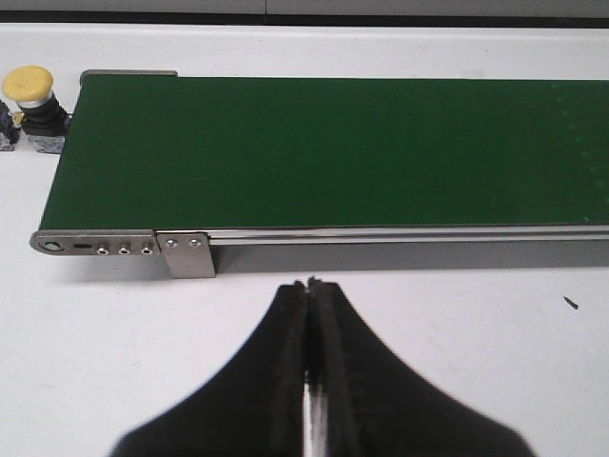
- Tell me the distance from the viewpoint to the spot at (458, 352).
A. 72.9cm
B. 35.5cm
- B.
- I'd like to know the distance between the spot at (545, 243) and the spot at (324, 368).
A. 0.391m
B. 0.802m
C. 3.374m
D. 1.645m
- A.
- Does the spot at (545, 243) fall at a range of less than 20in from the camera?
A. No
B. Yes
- B.
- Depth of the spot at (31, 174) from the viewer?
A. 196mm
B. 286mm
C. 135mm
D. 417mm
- D.
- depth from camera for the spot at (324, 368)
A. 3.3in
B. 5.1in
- A.
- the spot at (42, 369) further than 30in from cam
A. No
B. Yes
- A.
